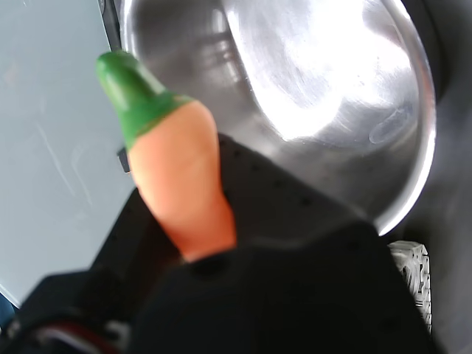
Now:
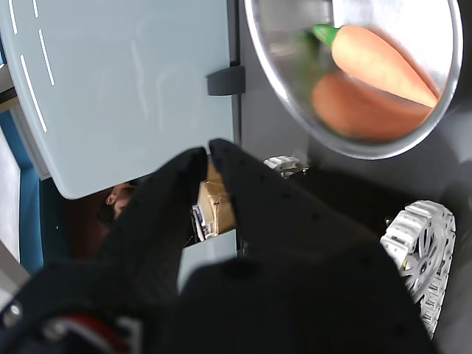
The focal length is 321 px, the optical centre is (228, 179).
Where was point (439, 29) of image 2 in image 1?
[370, 55]
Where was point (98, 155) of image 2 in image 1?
[42, 267]
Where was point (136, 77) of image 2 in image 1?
[47, 180]
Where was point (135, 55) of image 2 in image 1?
[38, 159]
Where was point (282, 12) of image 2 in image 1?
[174, 85]
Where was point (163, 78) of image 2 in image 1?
[74, 172]
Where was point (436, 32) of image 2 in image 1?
[366, 59]
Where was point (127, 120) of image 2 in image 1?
[56, 225]
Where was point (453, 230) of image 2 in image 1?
[425, 254]
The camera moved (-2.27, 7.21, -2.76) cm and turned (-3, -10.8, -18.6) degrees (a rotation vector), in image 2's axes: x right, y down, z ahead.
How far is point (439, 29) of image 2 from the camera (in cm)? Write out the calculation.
Match in image 1: (370, 55)
Lens distortion: too large to triangulate
Depth by eye ≈ 18.8 cm
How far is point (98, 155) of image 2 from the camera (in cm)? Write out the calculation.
Match in image 1: (42, 267)
Lens distortion: too large to triangulate
Depth by eye ≈ 52.6 cm
